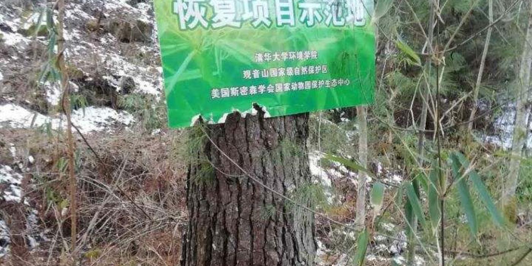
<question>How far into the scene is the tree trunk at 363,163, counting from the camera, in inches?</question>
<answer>Looks like 135.6 in.</answer>
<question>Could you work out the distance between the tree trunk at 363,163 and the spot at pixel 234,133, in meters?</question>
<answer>About 0.660 m, straight-line.</answer>
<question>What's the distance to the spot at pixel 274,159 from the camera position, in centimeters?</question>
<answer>I'd say 334.3 cm.</answer>
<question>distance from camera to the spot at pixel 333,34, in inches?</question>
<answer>I'd say 128.3 in.</answer>
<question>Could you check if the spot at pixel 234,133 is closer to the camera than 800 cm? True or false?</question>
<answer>True</answer>
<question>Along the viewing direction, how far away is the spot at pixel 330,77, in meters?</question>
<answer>It's about 3.279 m away.</answer>
